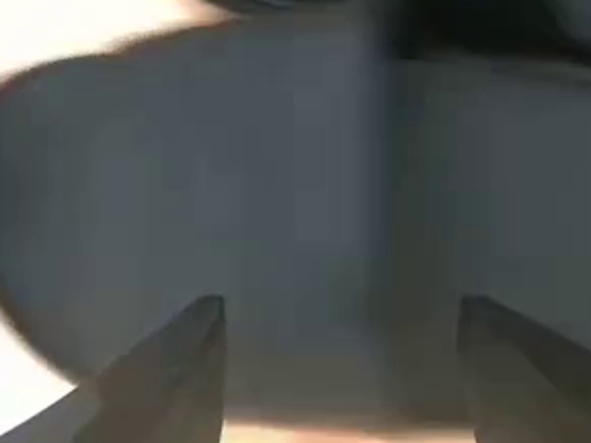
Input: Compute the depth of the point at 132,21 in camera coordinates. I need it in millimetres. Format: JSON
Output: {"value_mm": 211}
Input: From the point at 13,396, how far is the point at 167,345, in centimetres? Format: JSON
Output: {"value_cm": 14.6}
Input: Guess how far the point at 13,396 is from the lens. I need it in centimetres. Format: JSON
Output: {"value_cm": 20.6}
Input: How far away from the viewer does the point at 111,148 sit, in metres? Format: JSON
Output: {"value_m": 0.150}
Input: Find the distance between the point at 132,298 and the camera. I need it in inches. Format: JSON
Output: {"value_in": 5.8}
